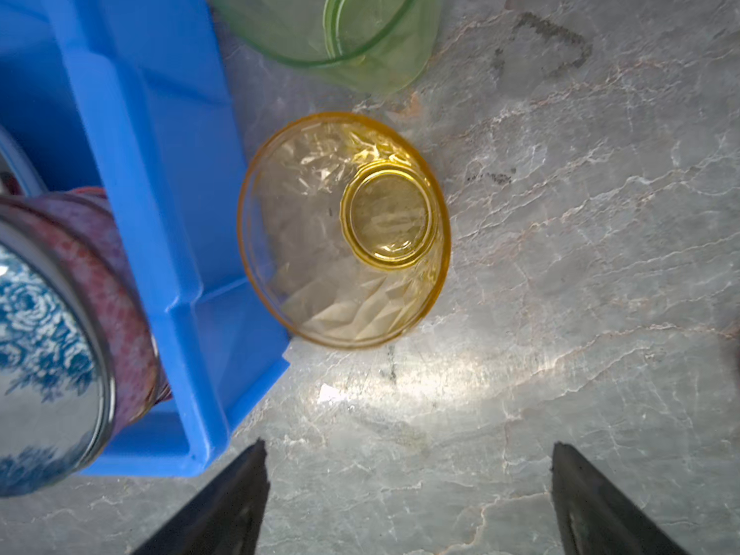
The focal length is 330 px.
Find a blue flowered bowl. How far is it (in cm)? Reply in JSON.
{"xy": [23, 382], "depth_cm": 12.6}
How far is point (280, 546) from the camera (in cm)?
30.0
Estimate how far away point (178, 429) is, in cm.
16.8
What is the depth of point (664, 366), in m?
0.204
